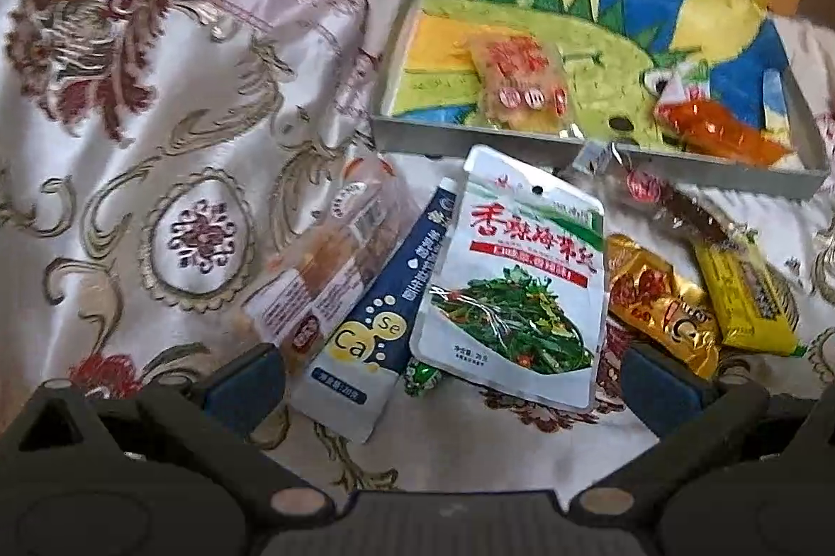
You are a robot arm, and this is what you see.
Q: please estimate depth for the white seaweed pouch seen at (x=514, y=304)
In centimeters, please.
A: 26.1
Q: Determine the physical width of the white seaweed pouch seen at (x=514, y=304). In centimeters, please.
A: 9.4
